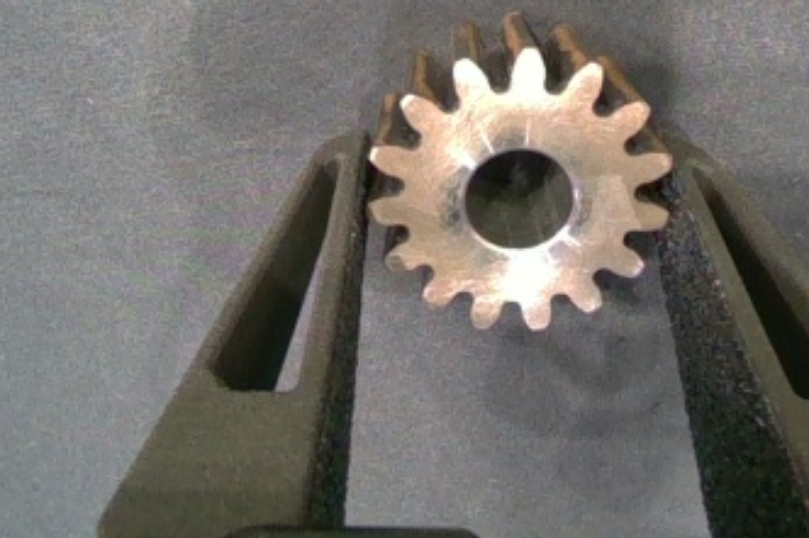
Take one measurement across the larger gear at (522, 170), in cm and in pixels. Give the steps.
Actual span ≈ 3.8 cm
Edges: (426, 267), (617, 76)
Span in the image = √((617 - 426)² + (267 - 76)²) = 270 px
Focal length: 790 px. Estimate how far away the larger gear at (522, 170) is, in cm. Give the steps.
Distance = focal length · actual span / span in the image = 790 · 3.8 / 270 = 11.1 cm
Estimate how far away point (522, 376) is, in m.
0.154
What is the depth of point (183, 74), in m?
0.130
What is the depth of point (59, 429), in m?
0.157
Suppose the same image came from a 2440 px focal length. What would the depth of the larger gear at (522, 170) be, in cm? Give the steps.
Distance = focal length · actual span / span in the image = 2440 · 3.8 / 270 = 34.3 cm
